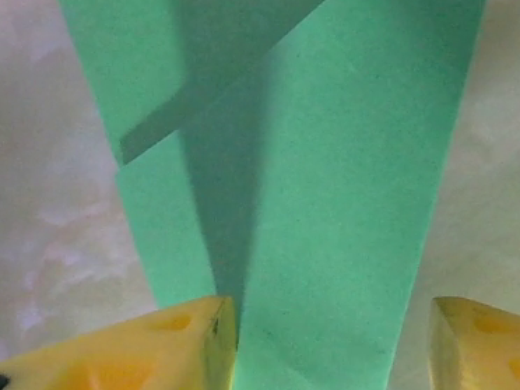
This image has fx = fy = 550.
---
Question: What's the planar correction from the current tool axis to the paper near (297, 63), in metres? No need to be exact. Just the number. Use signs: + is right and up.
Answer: [-0.01, 0.03]

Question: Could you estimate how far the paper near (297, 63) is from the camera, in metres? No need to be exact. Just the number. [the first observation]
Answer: 0.11

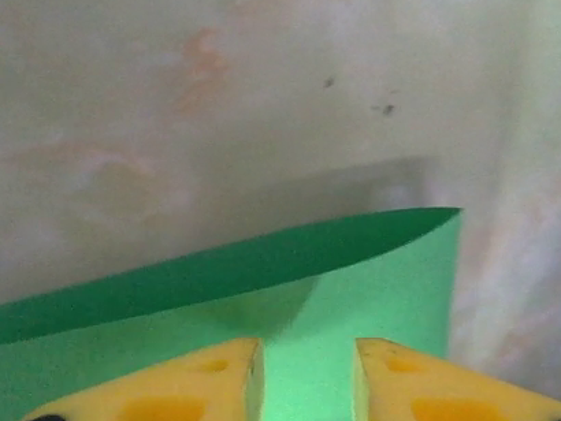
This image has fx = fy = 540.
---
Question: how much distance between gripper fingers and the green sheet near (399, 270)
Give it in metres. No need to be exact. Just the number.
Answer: 0.03

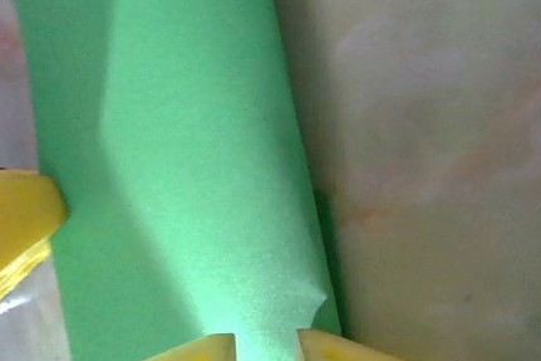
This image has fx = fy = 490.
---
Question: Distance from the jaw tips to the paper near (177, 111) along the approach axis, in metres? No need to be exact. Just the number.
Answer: 0.03

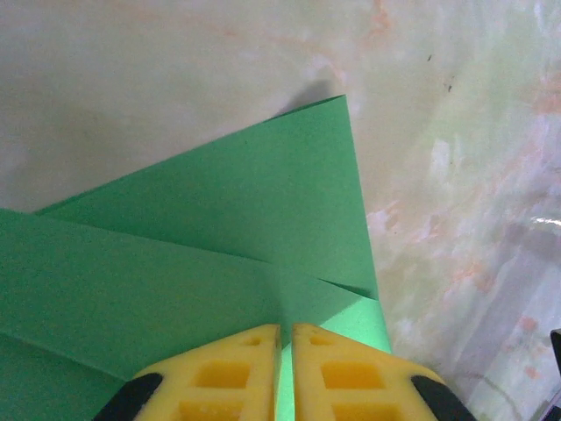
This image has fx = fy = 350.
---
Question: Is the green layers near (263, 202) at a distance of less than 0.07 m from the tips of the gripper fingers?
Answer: yes

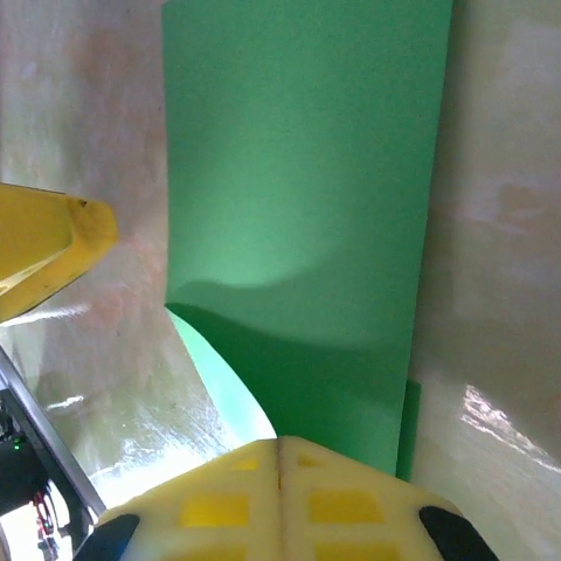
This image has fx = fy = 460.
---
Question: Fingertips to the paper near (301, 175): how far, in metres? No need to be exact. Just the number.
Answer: 0.08

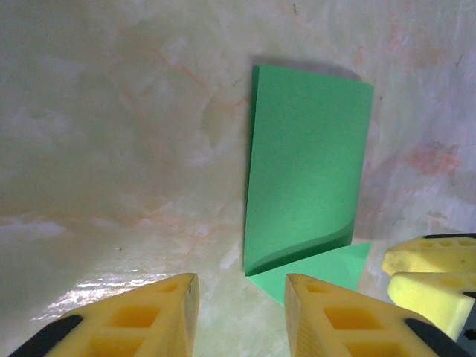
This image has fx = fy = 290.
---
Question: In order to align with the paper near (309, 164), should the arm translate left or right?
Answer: right

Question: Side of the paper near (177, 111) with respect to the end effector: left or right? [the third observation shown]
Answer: left

